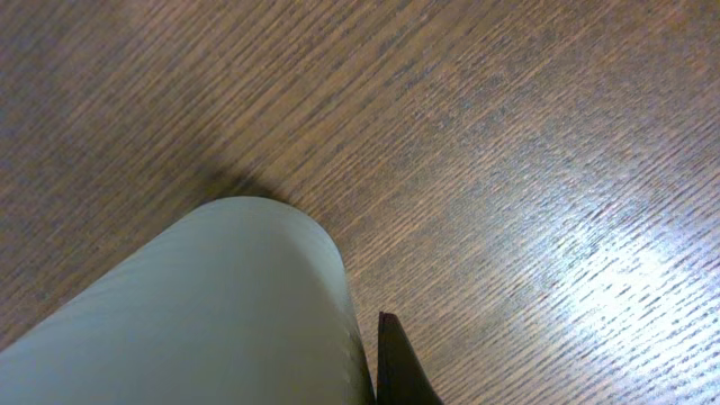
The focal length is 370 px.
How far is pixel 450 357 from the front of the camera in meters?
0.135

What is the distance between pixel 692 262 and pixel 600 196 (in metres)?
0.042

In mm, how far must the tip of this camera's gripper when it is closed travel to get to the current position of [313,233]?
35

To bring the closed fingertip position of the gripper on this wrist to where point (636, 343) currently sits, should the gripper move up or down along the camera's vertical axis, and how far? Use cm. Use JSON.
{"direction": "down", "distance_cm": 1.8}

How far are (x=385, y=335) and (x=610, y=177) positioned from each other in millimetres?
99

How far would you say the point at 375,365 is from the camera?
135mm

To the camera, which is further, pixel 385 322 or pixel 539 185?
pixel 539 185

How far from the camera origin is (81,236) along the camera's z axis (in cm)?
12.9

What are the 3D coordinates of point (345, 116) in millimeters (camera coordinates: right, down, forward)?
(-4, -28, 121)

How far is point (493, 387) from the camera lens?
137 millimetres

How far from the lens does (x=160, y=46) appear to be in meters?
0.118

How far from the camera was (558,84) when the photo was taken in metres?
0.119

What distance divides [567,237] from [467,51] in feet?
0.239

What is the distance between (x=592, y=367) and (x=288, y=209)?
0.414 feet

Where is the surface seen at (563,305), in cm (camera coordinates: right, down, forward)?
(7.5, 3.8, 13.1)

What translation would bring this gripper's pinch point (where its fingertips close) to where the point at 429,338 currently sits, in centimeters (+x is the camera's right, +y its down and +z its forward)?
(2.7, 1.5, 3.9)

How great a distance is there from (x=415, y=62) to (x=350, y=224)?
0.058 m

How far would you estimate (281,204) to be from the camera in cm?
12.4

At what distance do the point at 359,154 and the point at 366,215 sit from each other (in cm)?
2.1

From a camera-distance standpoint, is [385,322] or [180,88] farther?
[180,88]

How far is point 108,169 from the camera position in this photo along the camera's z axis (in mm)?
125

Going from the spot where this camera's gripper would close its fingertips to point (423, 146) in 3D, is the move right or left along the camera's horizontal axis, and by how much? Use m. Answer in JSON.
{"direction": "right", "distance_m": 0.023}

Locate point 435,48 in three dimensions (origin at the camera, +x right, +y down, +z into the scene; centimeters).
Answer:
(2.6, -4.9, 11.7)

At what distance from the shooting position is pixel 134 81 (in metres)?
0.120
